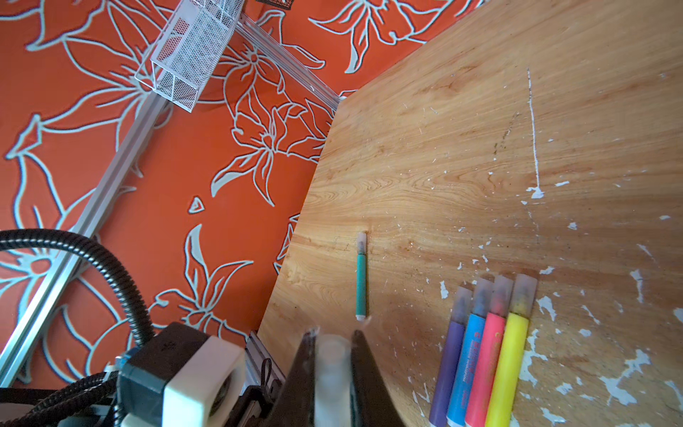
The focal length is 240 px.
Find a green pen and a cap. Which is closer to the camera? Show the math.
Green pen: pixel (361, 272), depth ≈ 39.8 cm
Cap: pixel (525, 283), depth ≈ 22.2 cm
Depths: 22.2 < 39.8
Answer: cap
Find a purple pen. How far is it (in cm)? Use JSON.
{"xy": [463, 295], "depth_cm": 26.1}
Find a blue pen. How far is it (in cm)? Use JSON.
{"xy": [485, 286], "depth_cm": 24.8}
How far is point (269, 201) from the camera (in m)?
0.712
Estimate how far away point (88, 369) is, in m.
0.488
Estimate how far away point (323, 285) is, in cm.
48.6
